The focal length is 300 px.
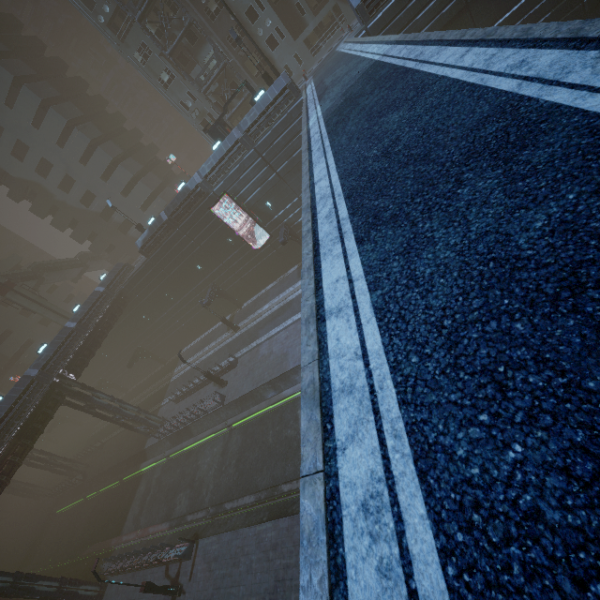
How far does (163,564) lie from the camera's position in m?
20.9

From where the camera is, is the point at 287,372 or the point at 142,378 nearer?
the point at 287,372

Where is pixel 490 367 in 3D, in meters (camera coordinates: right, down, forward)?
(1.43, 0.50, 2.25)

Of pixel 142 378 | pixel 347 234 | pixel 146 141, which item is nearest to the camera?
pixel 347 234

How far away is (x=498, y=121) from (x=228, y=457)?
89.9 ft

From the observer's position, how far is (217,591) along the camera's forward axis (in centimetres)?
1694

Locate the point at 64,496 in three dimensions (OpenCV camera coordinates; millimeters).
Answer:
(-34950, 29113, 44469)

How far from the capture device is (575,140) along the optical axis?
295 cm

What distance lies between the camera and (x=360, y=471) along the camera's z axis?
2471 mm

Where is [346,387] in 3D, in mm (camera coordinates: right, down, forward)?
(479, 904, 3094)

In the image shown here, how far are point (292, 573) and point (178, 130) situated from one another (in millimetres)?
75916

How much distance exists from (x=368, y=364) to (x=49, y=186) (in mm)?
57519

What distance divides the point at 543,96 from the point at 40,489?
72322 mm

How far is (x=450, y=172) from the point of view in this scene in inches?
159

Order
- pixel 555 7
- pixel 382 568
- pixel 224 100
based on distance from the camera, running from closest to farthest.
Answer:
1. pixel 382 568
2. pixel 555 7
3. pixel 224 100

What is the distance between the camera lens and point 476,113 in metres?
4.46

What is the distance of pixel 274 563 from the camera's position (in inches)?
613

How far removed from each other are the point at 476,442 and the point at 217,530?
2468cm

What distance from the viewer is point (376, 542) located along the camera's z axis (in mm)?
2092

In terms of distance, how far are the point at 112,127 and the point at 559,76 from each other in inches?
2248

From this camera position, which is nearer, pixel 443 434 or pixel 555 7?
pixel 443 434

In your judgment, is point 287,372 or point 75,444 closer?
point 287,372

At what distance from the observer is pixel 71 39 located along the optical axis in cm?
5731
